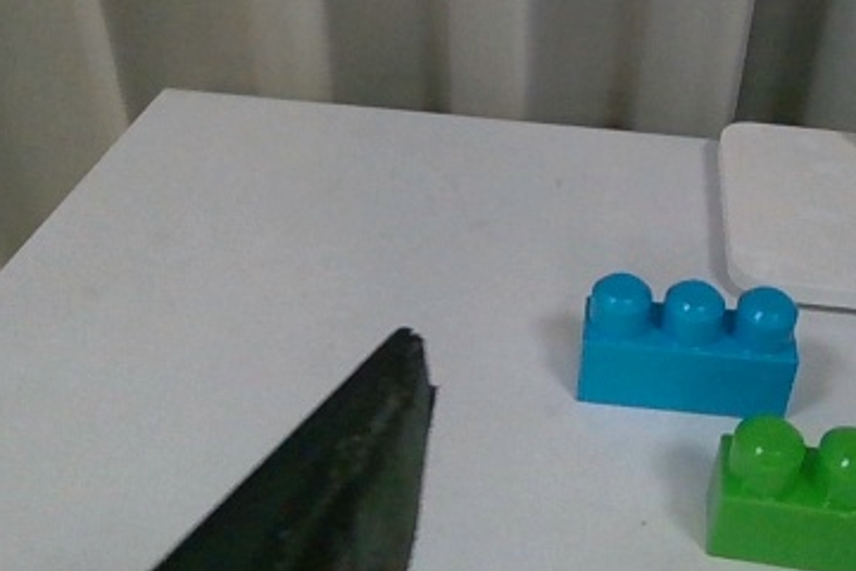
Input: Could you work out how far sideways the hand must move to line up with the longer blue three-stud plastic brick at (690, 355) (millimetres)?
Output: right 46
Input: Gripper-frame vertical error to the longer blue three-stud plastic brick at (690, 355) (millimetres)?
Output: down 206
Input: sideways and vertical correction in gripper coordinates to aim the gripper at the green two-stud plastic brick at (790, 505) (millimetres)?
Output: right 74 and down 211
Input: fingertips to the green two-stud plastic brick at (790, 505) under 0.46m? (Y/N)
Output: Y
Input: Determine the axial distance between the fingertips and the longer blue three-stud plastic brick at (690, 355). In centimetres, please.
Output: 24.4
